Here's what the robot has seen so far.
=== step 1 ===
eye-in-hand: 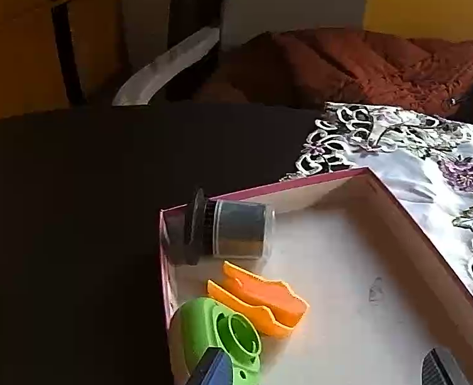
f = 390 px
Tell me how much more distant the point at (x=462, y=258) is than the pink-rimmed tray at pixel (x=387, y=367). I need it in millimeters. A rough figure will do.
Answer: roughly 74 millimeters
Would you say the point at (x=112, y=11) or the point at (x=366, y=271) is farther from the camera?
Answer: the point at (x=112, y=11)
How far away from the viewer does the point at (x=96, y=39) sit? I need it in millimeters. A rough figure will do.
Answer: roughly 1200 millimeters
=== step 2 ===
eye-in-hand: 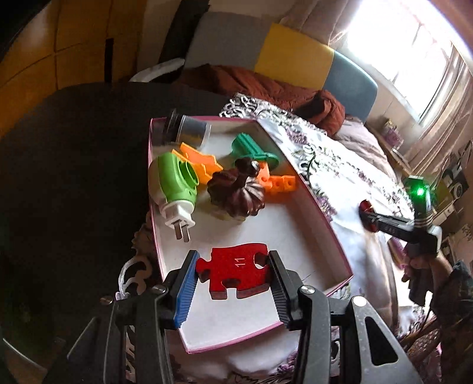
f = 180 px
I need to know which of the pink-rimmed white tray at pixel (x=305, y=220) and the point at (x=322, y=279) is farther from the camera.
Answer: the pink-rimmed white tray at pixel (x=305, y=220)
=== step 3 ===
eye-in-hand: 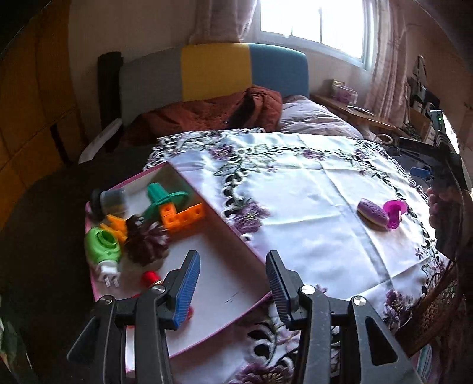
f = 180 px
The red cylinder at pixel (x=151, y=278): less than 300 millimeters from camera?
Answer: yes
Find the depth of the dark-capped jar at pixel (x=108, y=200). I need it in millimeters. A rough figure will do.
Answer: roughly 246 millimeters
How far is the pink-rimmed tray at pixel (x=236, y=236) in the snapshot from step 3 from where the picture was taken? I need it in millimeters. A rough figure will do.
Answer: roughly 210 millimeters
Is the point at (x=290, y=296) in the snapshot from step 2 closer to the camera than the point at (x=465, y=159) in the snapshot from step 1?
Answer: yes
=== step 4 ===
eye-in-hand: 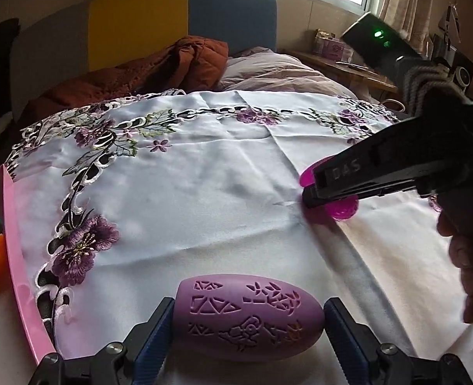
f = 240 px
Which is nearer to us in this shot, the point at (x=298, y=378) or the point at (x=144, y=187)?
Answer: the point at (x=298, y=378)
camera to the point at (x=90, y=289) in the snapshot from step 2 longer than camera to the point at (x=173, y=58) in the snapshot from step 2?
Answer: no
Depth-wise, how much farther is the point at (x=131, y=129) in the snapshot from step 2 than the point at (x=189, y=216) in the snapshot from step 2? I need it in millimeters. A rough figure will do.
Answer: roughly 103 millimeters
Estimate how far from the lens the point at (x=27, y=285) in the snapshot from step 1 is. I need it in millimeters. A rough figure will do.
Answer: roughly 311 millimeters
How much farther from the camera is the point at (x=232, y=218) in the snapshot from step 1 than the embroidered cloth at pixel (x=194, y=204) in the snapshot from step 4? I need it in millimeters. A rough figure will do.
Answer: 93 millimeters
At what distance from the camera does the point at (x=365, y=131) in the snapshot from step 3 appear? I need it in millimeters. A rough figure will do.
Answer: roughly 893 millimeters
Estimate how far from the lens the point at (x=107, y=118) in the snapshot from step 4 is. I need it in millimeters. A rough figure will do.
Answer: roughly 317 millimeters
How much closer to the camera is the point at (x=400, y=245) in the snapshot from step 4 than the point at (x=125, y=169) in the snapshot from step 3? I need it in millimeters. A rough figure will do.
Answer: 210 millimeters
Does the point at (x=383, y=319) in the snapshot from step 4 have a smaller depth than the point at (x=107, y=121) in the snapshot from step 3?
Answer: yes
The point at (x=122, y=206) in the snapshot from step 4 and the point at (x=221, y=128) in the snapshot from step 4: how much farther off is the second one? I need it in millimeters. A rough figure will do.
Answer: roughly 118 millimeters
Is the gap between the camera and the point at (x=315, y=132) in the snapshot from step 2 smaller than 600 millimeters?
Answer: yes
